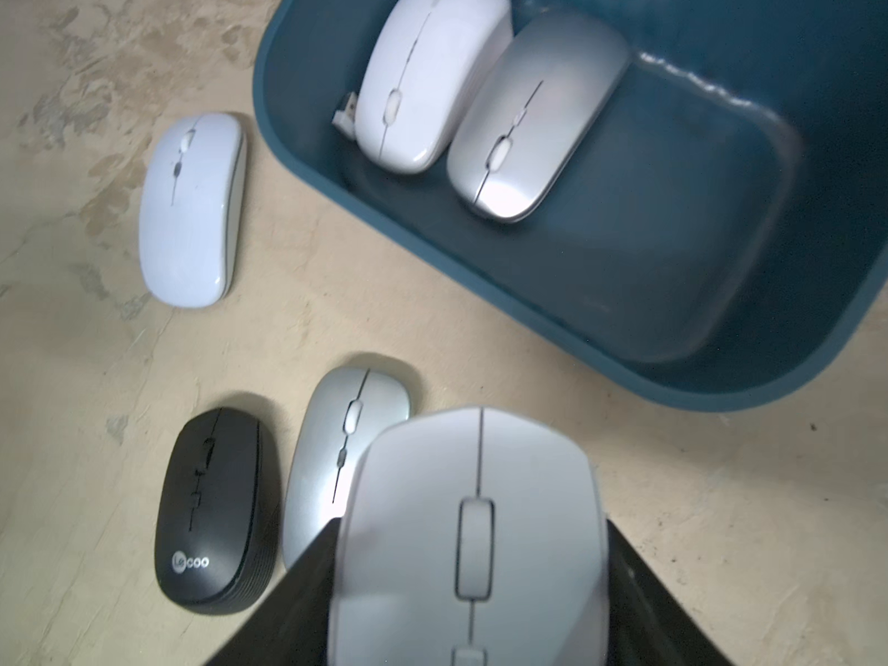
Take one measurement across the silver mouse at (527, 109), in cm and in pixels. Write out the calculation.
True size ~ 5.7 cm
Edges: (485, 82), (578, 143)
Apparent size = sqrt((578 - 485)**2 + (143 - 82)**2) = 111 px
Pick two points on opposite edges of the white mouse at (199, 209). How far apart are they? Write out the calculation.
True size ~ 5.6 cm
Edges: (141, 203), (239, 214)
Apparent size = sqrt((239 - 141)**2 + (214 - 203)**2) = 99 px
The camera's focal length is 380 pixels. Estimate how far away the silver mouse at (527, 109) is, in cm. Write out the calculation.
Distance from the camera = focal length * true size / apparent size = 380 * 5.7 / 111 = 19.5 cm
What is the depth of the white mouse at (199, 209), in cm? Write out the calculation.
Distance from the camera = focal length * true size / apparent size = 380 * 5.6 / 99 = 21.5 cm
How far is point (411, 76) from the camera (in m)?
0.191
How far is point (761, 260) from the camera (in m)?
0.180
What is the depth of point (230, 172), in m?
0.215
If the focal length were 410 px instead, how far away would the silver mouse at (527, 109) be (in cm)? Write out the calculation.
Distance from the camera = focal length * true size / apparent size = 410 * 5.7 / 111 = 21.1 cm
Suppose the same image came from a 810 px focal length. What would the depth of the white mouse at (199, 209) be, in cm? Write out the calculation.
Distance from the camera = focal length * true size / apparent size = 810 * 5.6 / 99 = 45.8 cm
